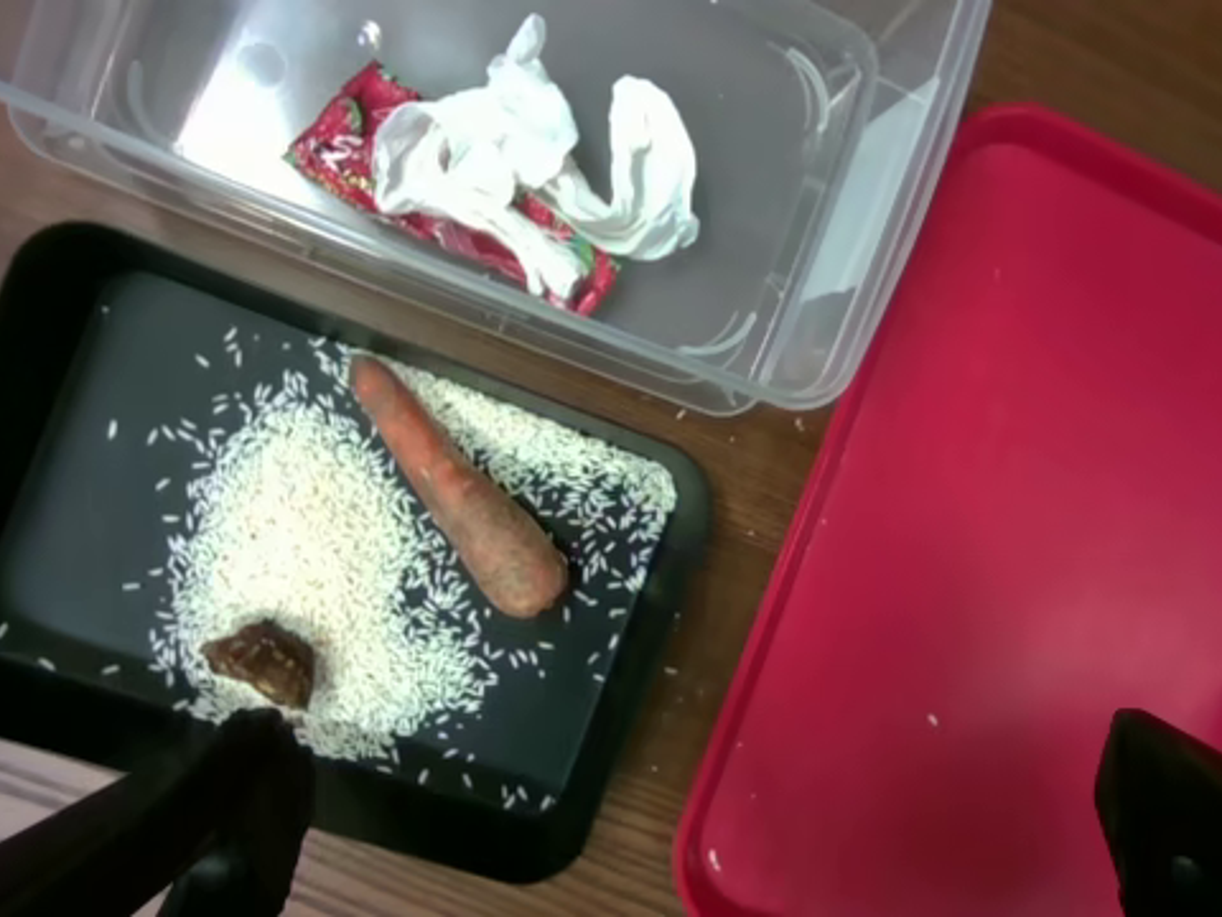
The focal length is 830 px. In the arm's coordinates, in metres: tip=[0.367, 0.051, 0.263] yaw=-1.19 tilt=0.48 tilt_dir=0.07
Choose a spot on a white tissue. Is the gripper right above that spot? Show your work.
White tissue: at (535, 141)
Spot straight below the gripper: (603, 537)
Offset right in the image ~ -0.030 m
Offset up in the image ~ 0.157 m
Image right, in the arm's axes = (cos(yaw), sin(yaw)) = (cos(-1.19), sin(-1.19)) = (0.372, -0.928)
Image up, in the arm's axes = (-sin(yaw), cos(yaw)) = (0.928, 0.372)
Move = offset right * image right + offset up * image up = -0.030 * (0.372, -0.928) + 0.157 * (0.928, 0.372) = (0.135, 0.086) m
New position = tip + move = (0.367, 0.051) + (0.135, 0.086) = (0.502, 0.137) m
Length of the move = sqrt(0.135**2 + 0.086**2) = 0.160 m
Lined up (within 0.02 m)? 0.160 >= 0.02, so no
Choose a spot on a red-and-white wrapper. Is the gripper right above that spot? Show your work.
Red-and-white wrapper: at (347, 141)
Spot straight below the gripper: (603, 537)
Offset right in the image ~ -0.104 m
Offset up in the image ~ 0.158 m
Image right, in the arm's axes = (cos(yaw), sin(yaw)) = (cos(-1.19), sin(-1.19)) = (0.372, -0.928)
Image up, in the arm's axes = (-sin(yaw), cos(yaw)) = (0.928, 0.372)
Move = offset right * image right + offset up * image up = -0.104 * (0.372, -0.928) + 0.158 * (0.928, 0.372) = (0.108, 0.155) m
New position = tip + move = (0.367, 0.051) + (0.108, 0.155) = (0.475, 0.206) m
Length of the move = sqrt(0.108**2 + 0.155**2) = 0.189 m
Lined up (within 0.02 m)? 0.189 >= 0.02, so no
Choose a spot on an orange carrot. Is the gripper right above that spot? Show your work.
Orange carrot: at (459, 490)
Spot straight below the gripper: (603, 537)
Offset right in the image ~ -0.058 m
Offset up in the image ~ 0.021 m
Image right, in the arm's axes = (cos(yaw), sin(yaw)) = (cos(-1.19), sin(-1.19)) = (0.372, -0.928)
Image up, in the arm's axes = (-sin(yaw), cos(yaw)) = (0.928, 0.372)
Move = offset right * image right + offset up * image up = -0.058 * (0.372, -0.928) + 0.021 * (0.928, 0.372) = (-0.002, 0.062) m
New position = tip + move = (0.367, 0.051) + (-0.002, 0.062) = (0.365, 0.113) m
Length of the move = sqrt((-0.002)**2 + 0.062**2) = 0.062 m
Lined up (within 0.02 m)? 0.062 >= 0.02, so no
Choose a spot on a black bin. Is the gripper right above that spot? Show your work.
Black bin: at (80, 411)
Spot straight below the gripper: (603, 537)
Offset right in the image ~ -0.209 m
Offset up in the image ~ 0.050 m
Image right, in the arm's axes = (cos(yaw), sin(yaw)) = (cos(-1.19), sin(-1.19)) = (0.372, -0.928)
Image up, in the arm's axes = (-sin(yaw), cos(yaw)) = (0.928, 0.372)
Move = offset right * image right + offset up * image up = -0.209 * (0.372, -0.928) + 0.050 * (0.928, 0.372) = (-0.031, 0.213) m
New position = tip + move = (0.367, 0.051) + (-0.031, 0.213) = (0.336, 0.264) m
Length of the move = sqrt((-0.031)**2 + 0.213**2) = 0.215 m
Lined up (within 0.02 m)? 0.215 >= 0.02, so no
